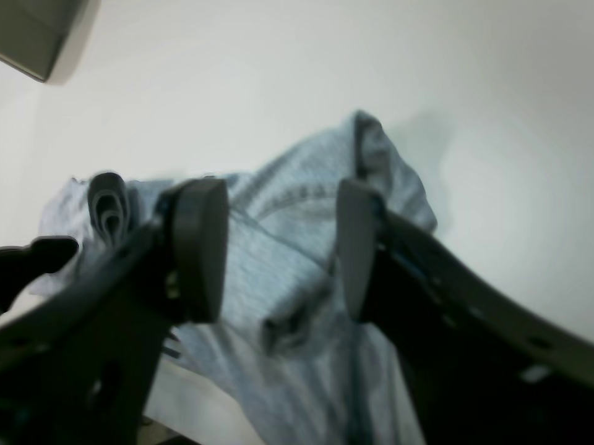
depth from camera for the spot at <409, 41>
Looks like 10.6 inches.

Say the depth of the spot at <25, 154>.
Approximately 23.6 inches.

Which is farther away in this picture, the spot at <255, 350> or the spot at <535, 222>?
The spot at <255, 350>, it's more distant.

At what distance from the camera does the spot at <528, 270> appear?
That's 7.5 inches.

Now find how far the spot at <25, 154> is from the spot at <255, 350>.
Best guess: 23.8 inches.

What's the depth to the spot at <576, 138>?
About 7.7 inches.

